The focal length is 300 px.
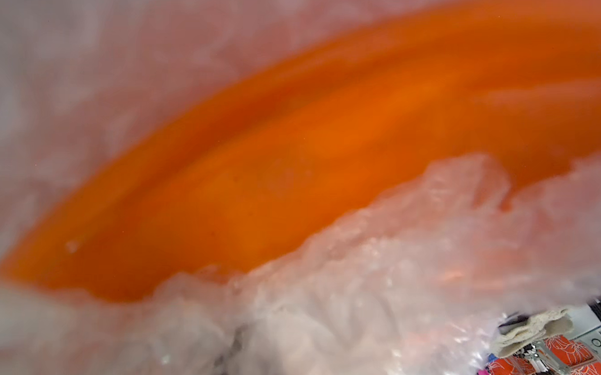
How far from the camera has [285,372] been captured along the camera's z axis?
7.9 centimetres

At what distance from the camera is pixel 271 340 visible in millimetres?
90

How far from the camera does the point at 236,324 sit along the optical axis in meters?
0.089

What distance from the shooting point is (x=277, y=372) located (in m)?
0.076

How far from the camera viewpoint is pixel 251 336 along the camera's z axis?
8.7cm

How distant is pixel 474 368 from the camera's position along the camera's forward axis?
12.9 centimetres
